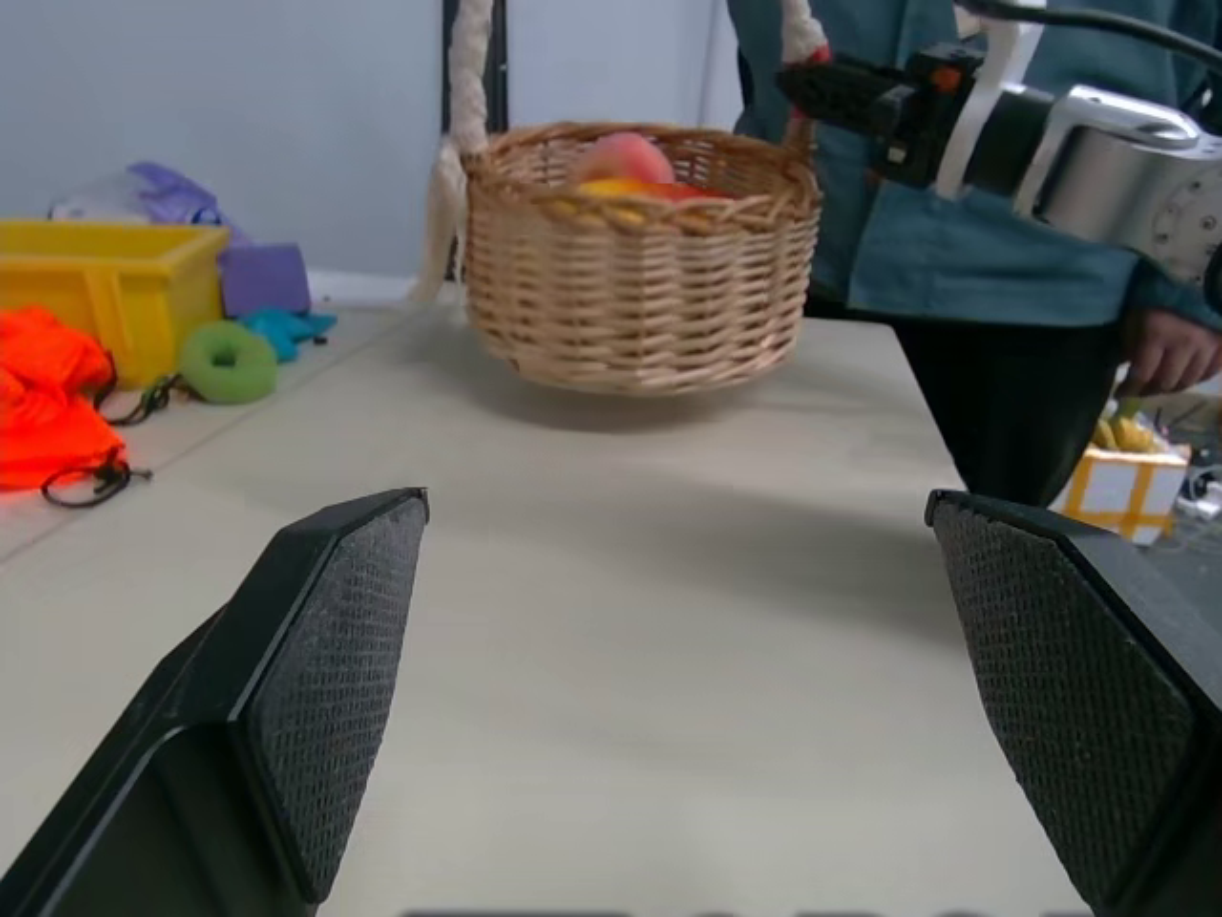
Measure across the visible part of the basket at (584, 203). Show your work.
True size ≈ 20.2 cm
Endpoints: (434, 180), (817, 240)
Size in pixels = √((817 - 434)² + (240 - 180)²) = 388 px
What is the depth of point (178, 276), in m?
0.428
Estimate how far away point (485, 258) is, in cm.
38.0
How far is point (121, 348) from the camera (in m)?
0.422
